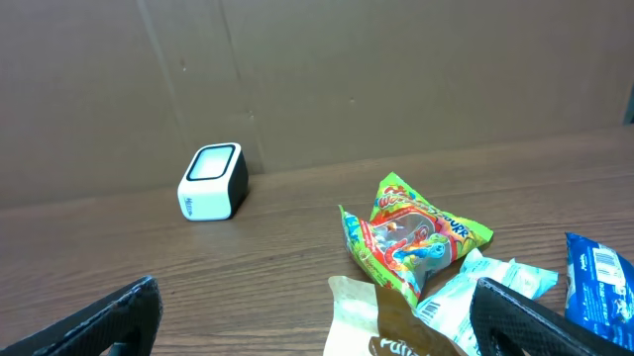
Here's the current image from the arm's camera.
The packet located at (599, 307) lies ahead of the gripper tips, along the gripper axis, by 10.8 cm.
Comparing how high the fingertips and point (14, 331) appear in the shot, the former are higher.
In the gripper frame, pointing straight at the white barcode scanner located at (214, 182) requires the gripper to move down.
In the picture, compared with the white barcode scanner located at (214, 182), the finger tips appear lower.
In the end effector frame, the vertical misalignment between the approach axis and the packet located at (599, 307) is 11.8 cm down.
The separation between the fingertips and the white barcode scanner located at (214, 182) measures 44.0 cm.
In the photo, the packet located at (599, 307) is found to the right of the gripper.
